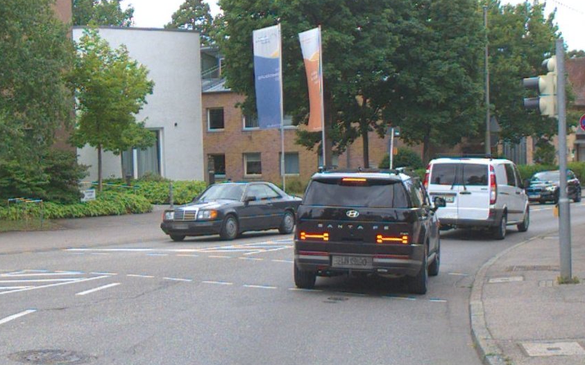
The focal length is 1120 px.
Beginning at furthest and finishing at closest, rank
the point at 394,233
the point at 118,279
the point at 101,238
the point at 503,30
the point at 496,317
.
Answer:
the point at 503,30, the point at 101,238, the point at 118,279, the point at 394,233, the point at 496,317

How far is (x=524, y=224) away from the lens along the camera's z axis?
3078cm

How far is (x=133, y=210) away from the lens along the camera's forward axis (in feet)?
127

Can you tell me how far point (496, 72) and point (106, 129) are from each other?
103 ft

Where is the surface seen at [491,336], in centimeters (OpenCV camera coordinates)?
(198, 148, 1156)

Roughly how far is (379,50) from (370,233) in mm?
36284

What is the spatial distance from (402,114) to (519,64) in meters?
14.2

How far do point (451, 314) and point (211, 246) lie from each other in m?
11.2

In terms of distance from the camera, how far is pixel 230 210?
2686 centimetres

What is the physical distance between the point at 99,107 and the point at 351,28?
17181 millimetres

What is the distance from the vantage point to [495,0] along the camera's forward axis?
6873 centimetres

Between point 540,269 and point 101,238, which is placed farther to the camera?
point 101,238

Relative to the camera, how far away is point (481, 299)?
15.6 meters

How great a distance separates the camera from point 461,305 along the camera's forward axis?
49.0 ft

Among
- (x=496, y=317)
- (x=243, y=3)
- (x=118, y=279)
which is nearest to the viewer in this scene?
(x=496, y=317)

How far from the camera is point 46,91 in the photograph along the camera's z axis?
95.8 feet

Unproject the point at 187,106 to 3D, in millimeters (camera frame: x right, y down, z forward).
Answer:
(-4845, -3326, 51227)

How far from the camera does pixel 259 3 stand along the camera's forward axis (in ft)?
158

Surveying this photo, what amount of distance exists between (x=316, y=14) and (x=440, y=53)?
6.65 m

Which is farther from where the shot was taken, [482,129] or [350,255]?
[482,129]

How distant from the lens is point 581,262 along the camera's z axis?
20.4 meters

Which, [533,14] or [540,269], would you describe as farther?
[533,14]

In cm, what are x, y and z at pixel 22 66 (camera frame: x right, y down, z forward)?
(-715, -294, 2922)
